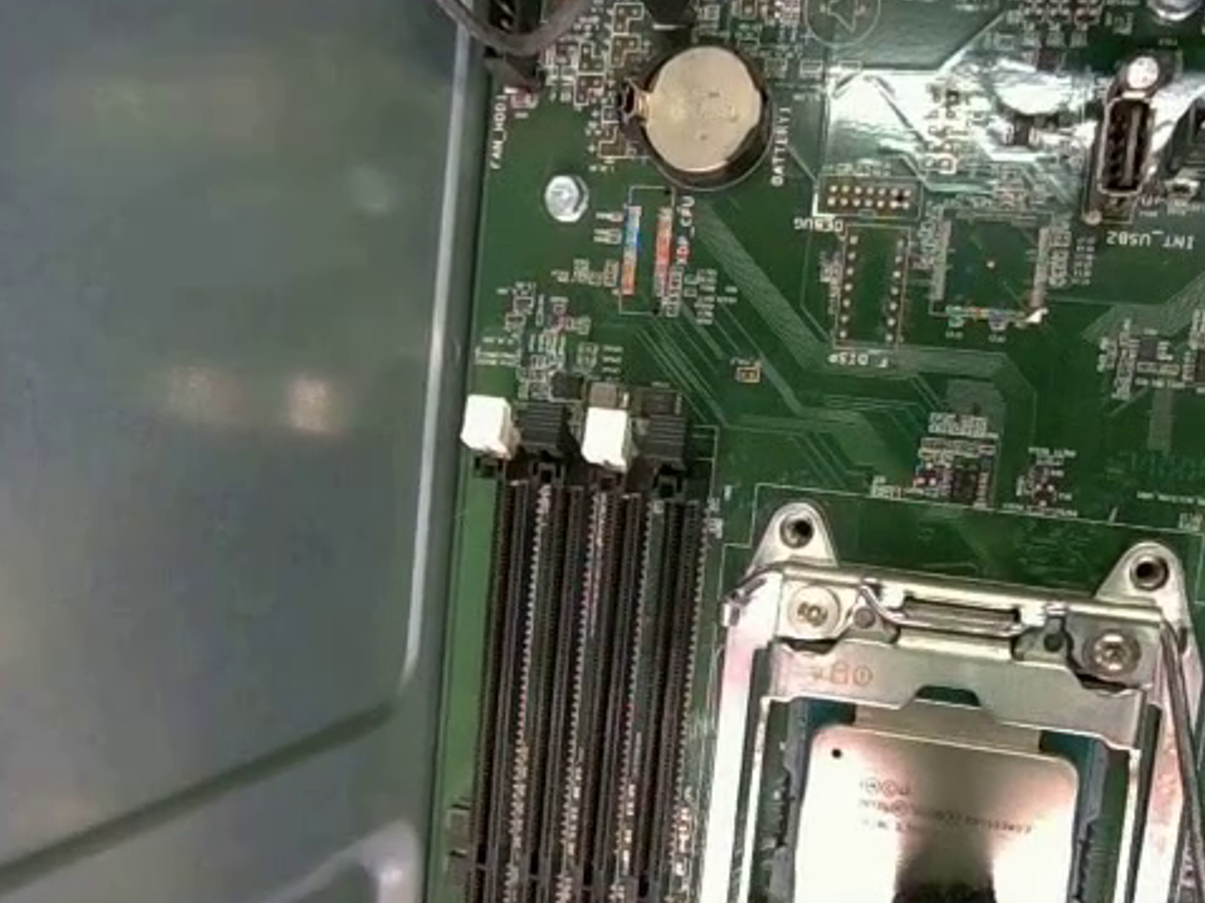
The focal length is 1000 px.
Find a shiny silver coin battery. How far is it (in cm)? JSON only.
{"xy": [703, 116], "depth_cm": 15.9}
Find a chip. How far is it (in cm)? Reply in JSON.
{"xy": [939, 793], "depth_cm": 15.5}
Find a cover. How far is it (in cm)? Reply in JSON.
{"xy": [798, 657], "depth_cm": 16.3}
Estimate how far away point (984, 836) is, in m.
0.15
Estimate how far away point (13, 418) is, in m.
0.10
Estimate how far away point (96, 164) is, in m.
0.10
